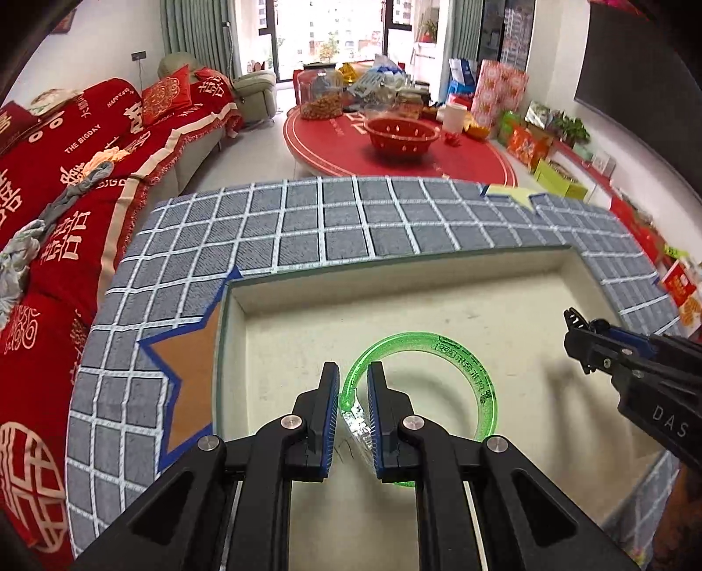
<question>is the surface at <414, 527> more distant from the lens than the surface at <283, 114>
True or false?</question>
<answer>false</answer>
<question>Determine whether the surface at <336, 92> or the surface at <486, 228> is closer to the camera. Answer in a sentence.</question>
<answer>The surface at <486, 228> is nearer the lens.</answer>
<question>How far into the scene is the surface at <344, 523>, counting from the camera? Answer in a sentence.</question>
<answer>I'd say 4.1 inches.</answer>
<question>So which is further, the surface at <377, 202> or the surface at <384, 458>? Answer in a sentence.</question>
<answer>The surface at <377, 202> is the farther one.</answer>
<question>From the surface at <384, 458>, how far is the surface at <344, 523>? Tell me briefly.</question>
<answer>Just about 3.2 inches.</answer>
